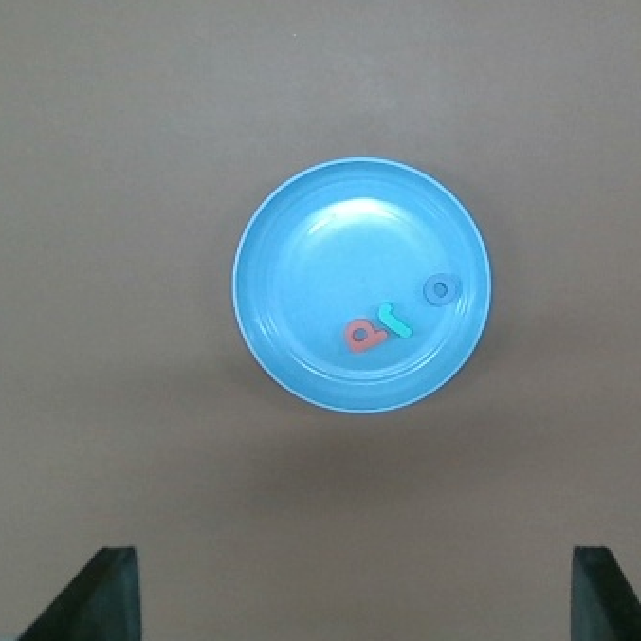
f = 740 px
the blue plate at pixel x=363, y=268 separation from fingertips: 427 mm
